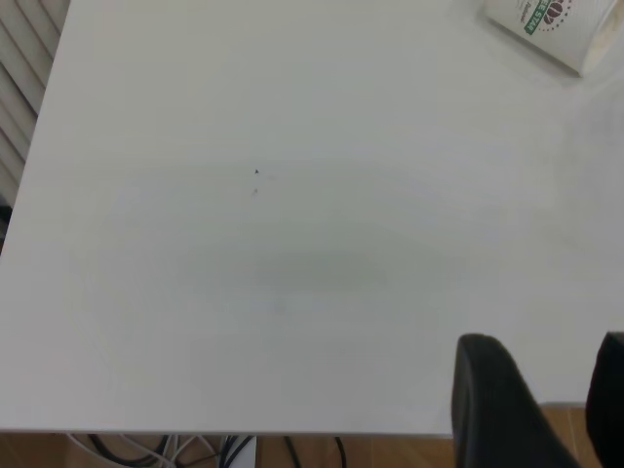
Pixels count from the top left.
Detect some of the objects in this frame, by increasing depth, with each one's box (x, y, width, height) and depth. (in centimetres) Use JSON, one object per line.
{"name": "white paper cup", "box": [486, 0, 138, 76], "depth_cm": 55.9}
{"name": "white radiator", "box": [0, 0, 70, 206], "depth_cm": 80.6}

